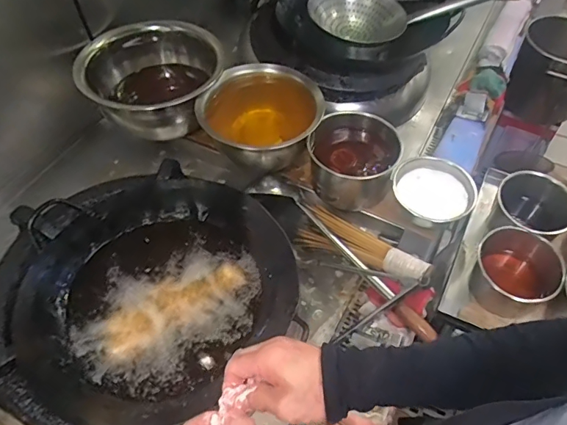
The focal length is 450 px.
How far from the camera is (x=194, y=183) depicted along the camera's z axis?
86.2cm

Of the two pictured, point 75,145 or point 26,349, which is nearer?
point 26,349

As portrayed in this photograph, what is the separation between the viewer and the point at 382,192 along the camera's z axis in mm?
886

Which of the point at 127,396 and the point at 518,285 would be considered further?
the point at 518,285

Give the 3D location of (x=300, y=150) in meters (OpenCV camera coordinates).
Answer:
(0.036, -0.131, 0.934)

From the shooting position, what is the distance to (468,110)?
3.571 feet

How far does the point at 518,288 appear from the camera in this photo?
2.782ft

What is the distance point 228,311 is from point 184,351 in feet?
0.30

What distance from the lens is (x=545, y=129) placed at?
5.371 ft

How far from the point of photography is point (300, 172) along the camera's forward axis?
1011 mm

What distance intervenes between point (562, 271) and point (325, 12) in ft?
2.71

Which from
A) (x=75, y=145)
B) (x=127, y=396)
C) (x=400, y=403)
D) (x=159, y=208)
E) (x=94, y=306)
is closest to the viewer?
(x=400, y=403)

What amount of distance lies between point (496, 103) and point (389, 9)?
1.281 ft

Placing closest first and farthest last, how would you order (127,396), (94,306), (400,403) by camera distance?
(400,403) → (127,396) → (94,306)

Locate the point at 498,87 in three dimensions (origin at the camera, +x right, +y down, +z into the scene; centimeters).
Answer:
(52.8, -30.7, 104.4)

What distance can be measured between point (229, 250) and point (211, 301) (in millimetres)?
99

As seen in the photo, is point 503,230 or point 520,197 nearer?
point 503,230

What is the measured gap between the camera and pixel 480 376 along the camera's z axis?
0.42 m

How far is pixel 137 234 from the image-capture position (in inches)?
34.89

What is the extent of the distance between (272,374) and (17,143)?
935mm

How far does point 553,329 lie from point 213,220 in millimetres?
619

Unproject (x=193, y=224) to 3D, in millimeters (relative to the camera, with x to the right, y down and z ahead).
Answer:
(-172, 24, 889)

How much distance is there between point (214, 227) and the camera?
2.884 feet
